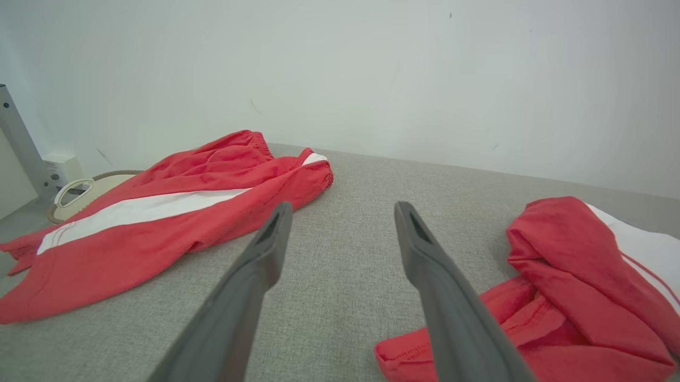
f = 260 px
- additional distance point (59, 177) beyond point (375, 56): 5.6 inches.
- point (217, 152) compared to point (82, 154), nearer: Point (217, 152).
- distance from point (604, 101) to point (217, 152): 30.0 inches.
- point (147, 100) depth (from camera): 23.9 inches.
